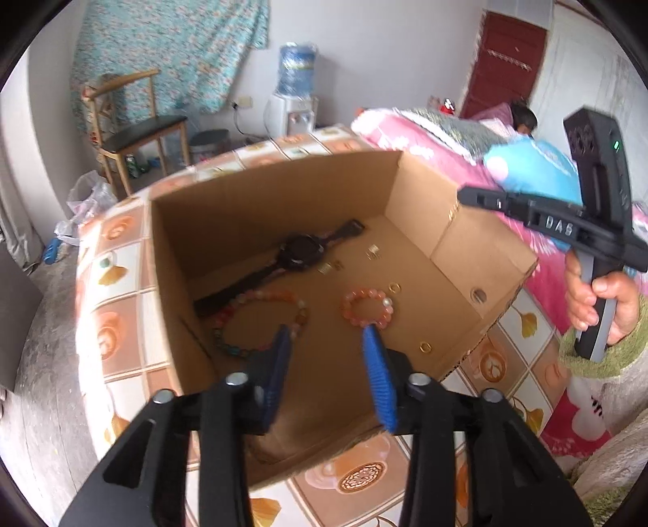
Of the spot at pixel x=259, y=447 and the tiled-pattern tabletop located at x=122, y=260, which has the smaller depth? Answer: The spot at pixel x=259, y=447, by the look of it.
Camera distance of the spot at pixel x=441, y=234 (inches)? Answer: 10.9 in from the camera.
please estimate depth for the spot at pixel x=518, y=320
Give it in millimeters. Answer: I'd say 258 mm.
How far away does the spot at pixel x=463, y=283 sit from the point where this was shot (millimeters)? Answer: Maybe 270 mm.
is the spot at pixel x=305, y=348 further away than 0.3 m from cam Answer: nope
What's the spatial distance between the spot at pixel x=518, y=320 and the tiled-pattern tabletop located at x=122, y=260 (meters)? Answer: Approximately 0.537 m.
